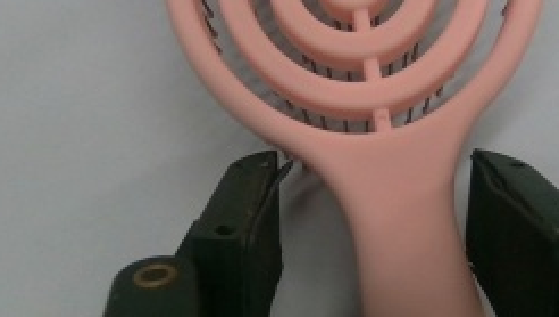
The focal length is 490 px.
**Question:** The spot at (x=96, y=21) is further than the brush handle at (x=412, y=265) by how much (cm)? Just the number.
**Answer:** 4.7

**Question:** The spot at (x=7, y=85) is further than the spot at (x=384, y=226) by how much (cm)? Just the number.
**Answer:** 4.1

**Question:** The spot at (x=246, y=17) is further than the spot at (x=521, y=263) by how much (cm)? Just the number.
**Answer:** 2.2

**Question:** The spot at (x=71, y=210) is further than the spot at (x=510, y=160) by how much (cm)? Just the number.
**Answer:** 3.5

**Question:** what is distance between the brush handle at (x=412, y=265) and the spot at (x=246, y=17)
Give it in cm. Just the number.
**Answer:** 5.6

